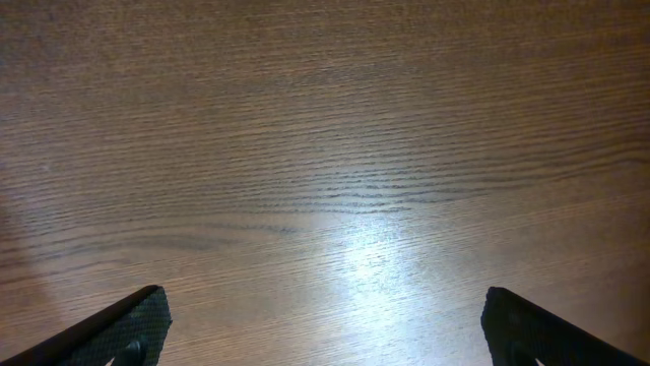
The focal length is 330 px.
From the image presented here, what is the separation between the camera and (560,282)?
27.6 centimetres

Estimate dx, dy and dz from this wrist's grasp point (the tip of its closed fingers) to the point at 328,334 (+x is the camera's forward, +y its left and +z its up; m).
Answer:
(0.150, -0.005, -0.079)

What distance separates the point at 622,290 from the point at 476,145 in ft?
0.761

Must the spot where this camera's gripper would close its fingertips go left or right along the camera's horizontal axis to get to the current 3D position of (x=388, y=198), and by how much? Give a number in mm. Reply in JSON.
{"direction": "right", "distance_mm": 42}

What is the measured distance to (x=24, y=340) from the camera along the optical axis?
19.6cm

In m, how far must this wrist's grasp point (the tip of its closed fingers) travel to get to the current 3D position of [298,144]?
0.105

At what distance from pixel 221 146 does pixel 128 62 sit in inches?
2.24

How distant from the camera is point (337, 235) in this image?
0.212 meters

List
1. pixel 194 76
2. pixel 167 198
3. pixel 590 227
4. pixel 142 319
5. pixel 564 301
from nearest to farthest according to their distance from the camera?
1. pixel 142 319
2. pixel 194 76
3. pixel 167 198
4. pixel 590 227
5. pixel 564 301

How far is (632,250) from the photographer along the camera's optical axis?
0.913ft

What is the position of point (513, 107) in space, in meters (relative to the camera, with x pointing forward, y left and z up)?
(0.202, -0.118, 0.046)

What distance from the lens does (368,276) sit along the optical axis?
0.230m

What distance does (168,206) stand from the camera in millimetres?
182

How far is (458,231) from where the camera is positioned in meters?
0.231

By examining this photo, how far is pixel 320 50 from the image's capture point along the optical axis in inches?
6.55

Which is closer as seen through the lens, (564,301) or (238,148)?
(238,148)

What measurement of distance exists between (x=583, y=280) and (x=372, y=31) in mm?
281

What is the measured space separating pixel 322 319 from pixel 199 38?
195 millimetres

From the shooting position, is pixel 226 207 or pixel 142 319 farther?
pixel 226 207

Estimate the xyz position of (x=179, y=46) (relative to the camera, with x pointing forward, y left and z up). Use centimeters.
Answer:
(15.3, 6.7, 6.3)

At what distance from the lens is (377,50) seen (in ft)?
0.565

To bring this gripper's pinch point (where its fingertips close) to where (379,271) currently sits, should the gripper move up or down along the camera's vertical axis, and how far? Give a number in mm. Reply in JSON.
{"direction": "down", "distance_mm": 28}

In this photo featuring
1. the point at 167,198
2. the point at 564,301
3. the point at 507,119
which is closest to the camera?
the point at 167,198

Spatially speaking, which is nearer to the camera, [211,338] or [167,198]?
[167,198]

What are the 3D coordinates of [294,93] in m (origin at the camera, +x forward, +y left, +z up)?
(0.172, 0.015, 0.046)

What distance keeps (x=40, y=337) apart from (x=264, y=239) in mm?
147

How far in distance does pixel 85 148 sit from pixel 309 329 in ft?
0.594
